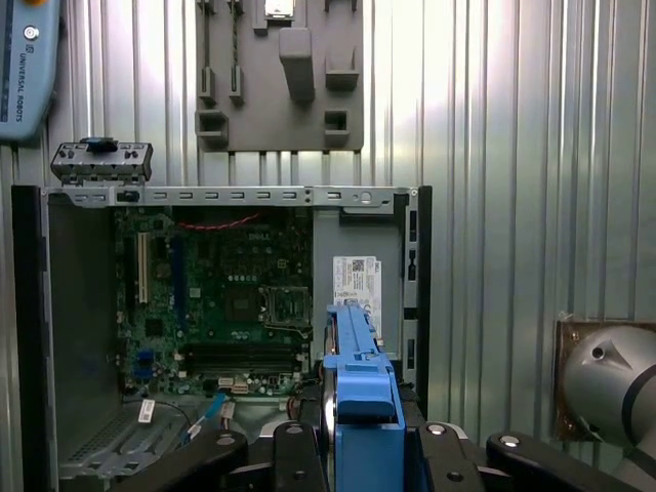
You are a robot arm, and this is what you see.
Which is farther away in this picture, the spot at pixel x=514, y=390 or the disk at x=358, y=400? The spot at pixel x=514, y=390
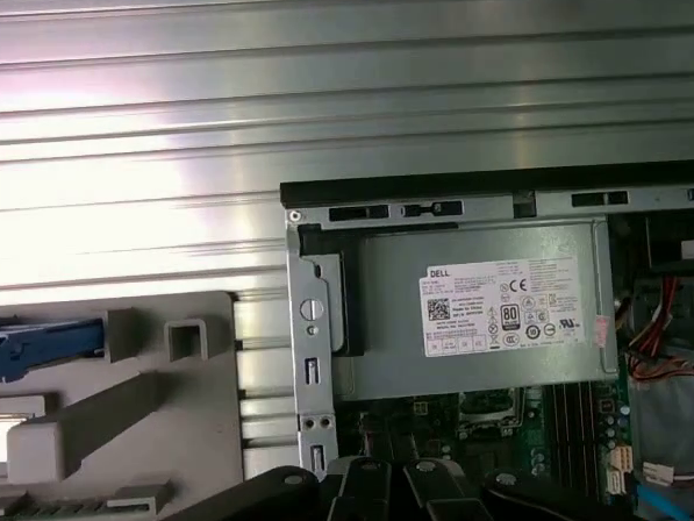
Which is farther away in this picture, the spot at pixel x=345, y=372 or the disk at x=41, y=337? The disk at x=41, y=337
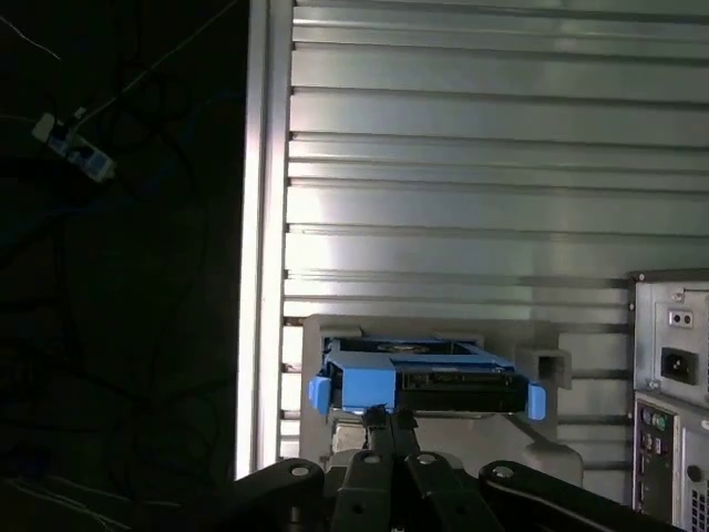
Which is farther away in this picture, the spot at pixel x=407, y=397 or the grey stand at x=334, y=334? The grey stand at x=334, y=334
